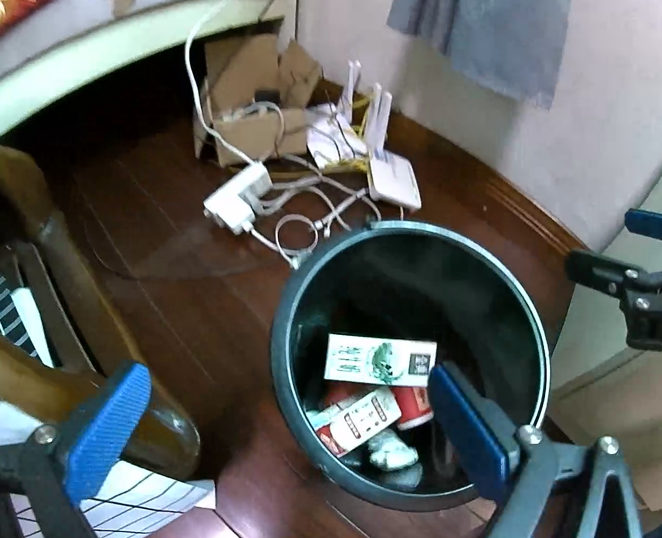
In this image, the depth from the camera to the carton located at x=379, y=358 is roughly 14.9in.
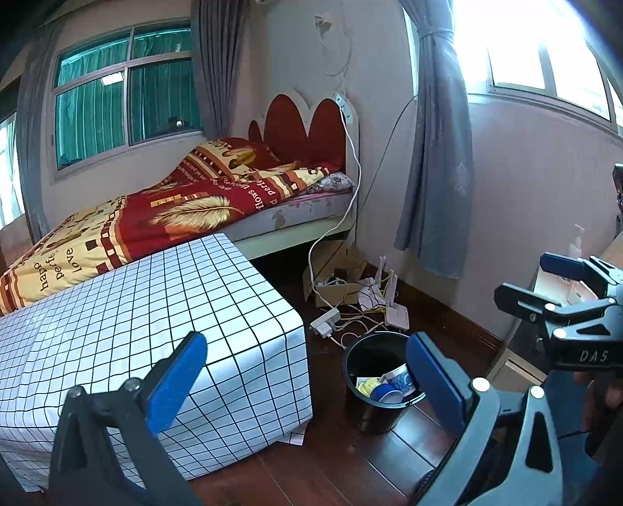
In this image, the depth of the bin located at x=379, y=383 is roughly 23.2in.
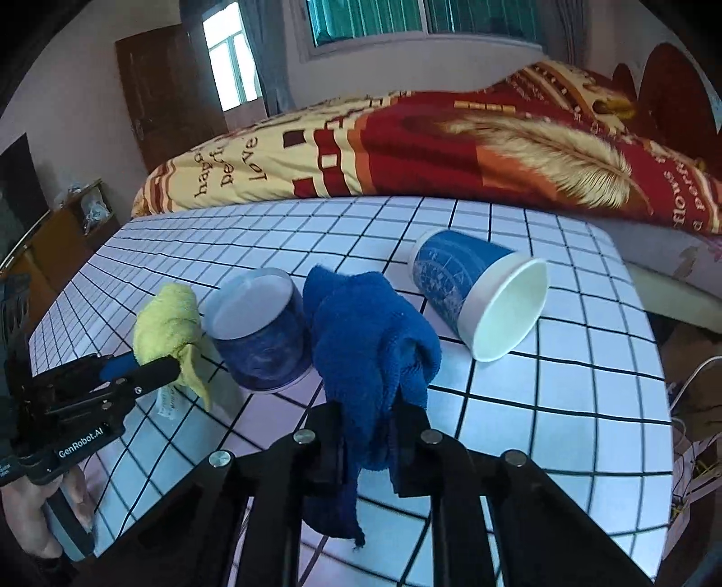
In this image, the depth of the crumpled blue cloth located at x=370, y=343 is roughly 4.0in.
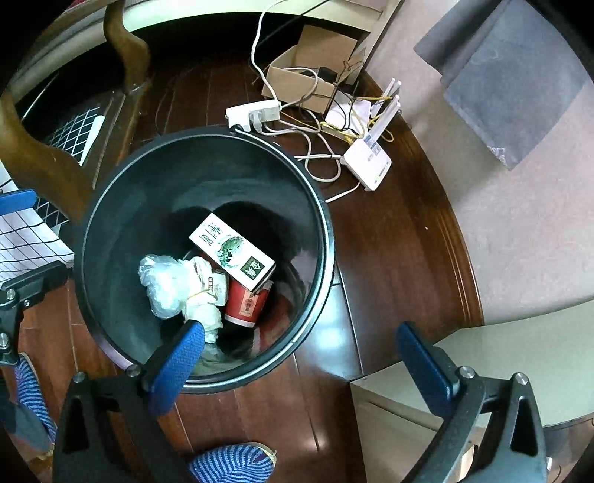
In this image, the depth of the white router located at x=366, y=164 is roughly 19.9in.
